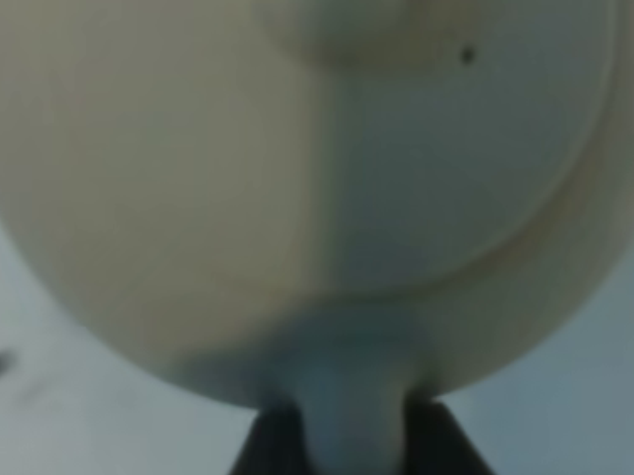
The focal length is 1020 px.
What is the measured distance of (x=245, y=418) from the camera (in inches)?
9.18

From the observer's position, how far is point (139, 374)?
228 mm

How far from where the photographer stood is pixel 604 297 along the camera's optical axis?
0.824 ft

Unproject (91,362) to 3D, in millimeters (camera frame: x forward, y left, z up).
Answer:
(225, 49, -27)

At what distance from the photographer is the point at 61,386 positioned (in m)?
0.22

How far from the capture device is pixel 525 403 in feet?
0.81

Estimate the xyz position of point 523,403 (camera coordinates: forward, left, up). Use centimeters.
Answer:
(24.8, -4.9, -3.9)

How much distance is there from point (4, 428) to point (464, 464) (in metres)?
0.15

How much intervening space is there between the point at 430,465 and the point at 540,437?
0.16 m

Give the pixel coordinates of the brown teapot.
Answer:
[268, 123]

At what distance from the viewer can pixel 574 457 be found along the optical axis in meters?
0.25

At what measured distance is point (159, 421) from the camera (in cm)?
22.9

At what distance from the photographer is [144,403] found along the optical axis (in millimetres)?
228
